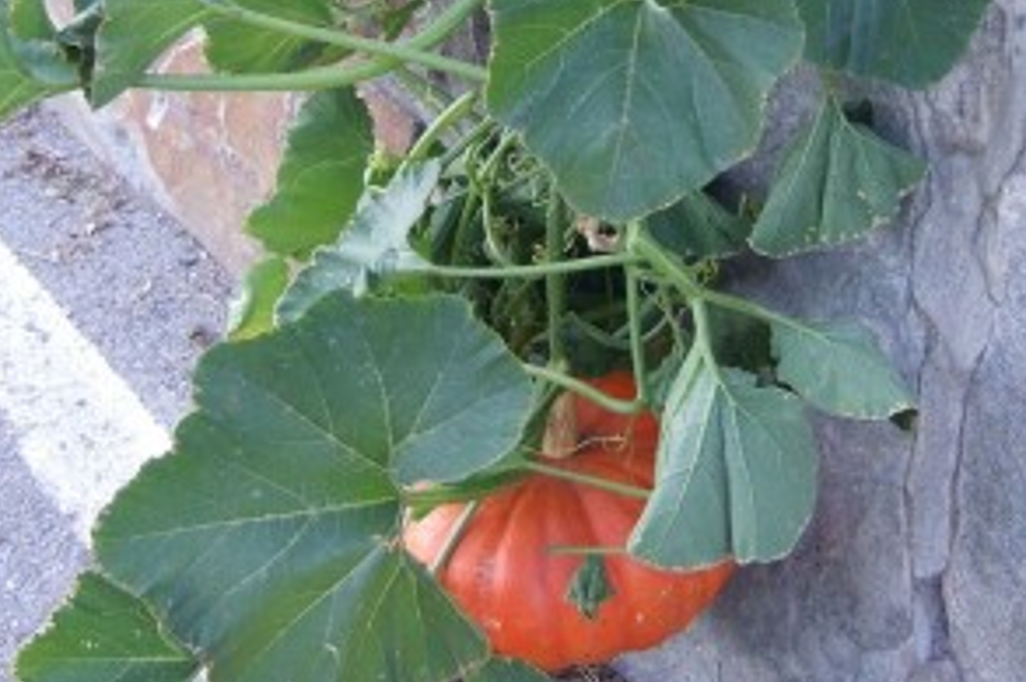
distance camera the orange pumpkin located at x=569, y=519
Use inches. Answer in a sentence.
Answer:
Relative to the camera, the orange pumpkin located at x=569, y=519 sits at a depth of 80.5 inches.
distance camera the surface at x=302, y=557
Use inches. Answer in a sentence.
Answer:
Relative to the camera, the surface at x=302, y=557 sits at a depth of 67.0 inches.
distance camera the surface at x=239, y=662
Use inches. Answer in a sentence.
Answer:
Relative to the camera, the surface at x=239, y=662 sits at a depth of 66.7 inches.
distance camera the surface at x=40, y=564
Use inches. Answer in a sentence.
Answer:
Relative to the camera, the surface at x=40, y=564 sits at a depth of 96.9 inches.
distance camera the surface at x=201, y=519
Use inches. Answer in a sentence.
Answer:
Relative to the camera, the surface at x=201, y=519 sits at a depth of 66.7 inches.
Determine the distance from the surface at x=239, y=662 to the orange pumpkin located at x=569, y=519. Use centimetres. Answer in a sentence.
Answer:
The 3D distance between the surface at x=239, y=662 and the orange pumpkin located at x=569, y=519 comes to 40.8 centimetres.
